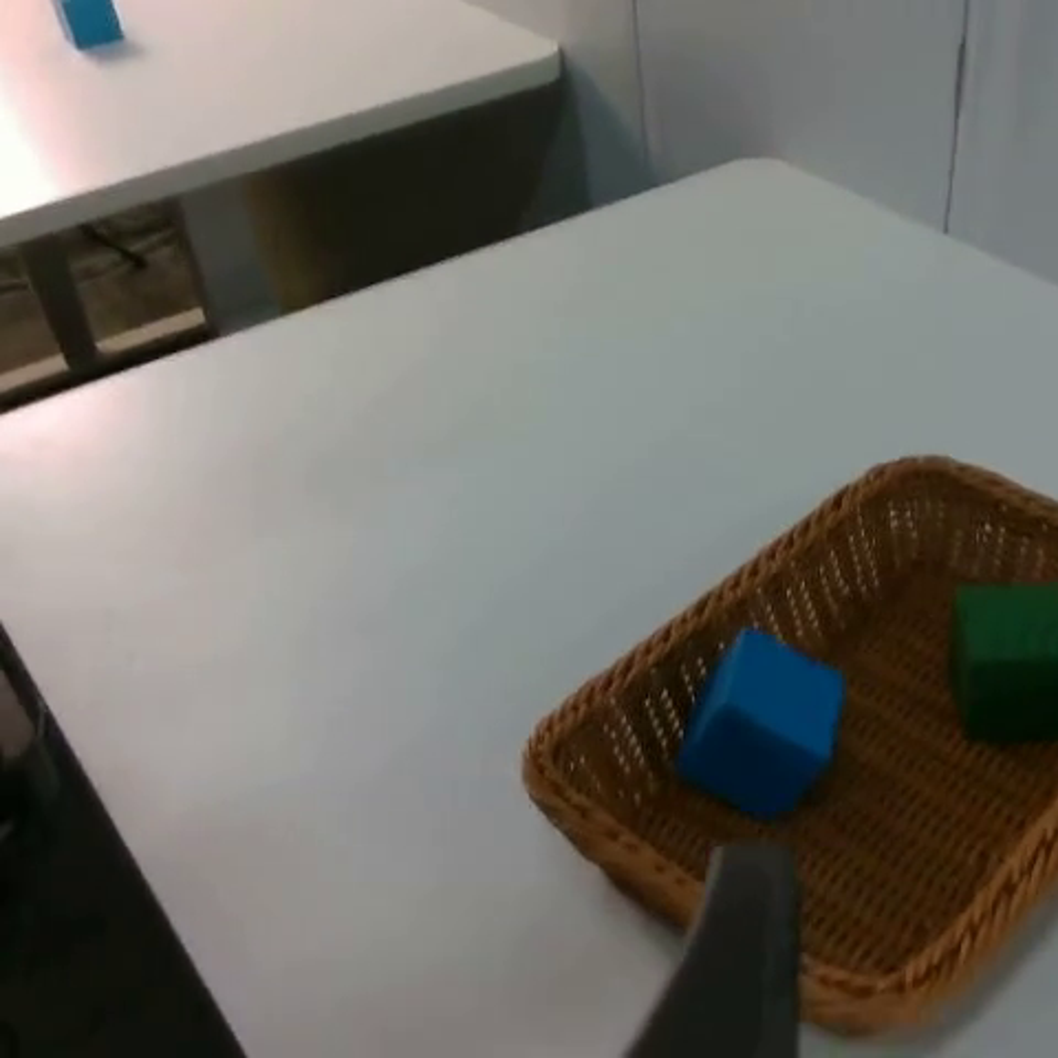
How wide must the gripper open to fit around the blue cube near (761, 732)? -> ~0.061 m
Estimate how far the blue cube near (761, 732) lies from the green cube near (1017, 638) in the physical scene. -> ~0.125 m
